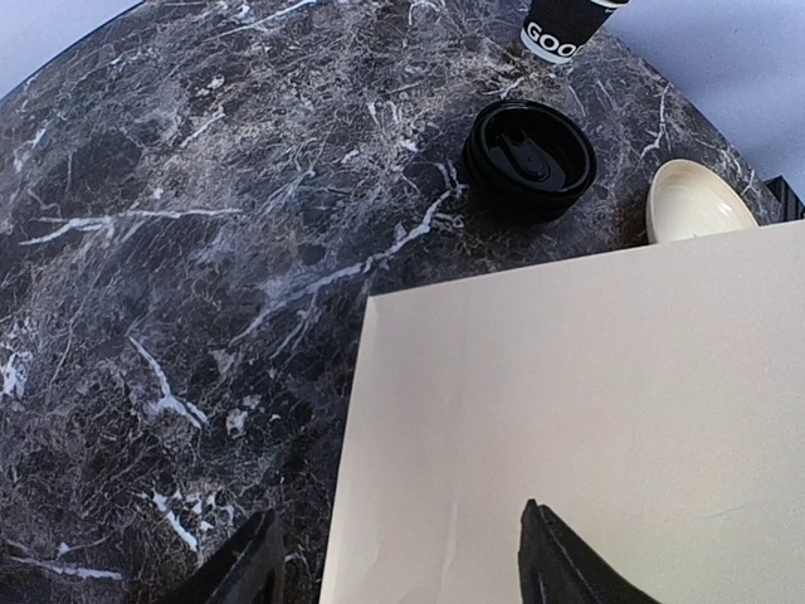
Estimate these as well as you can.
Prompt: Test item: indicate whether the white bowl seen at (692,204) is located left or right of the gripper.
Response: Right.

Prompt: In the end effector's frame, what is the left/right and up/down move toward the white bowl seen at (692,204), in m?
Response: 0.291 metres to the right, 0.036 metres up.

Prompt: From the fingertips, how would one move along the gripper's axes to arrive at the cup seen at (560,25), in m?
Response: 0.157 metres to the right, 0.196 metres up, 0.353 metres forward.

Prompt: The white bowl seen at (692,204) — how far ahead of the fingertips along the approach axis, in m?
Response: Around 0.295 metres.

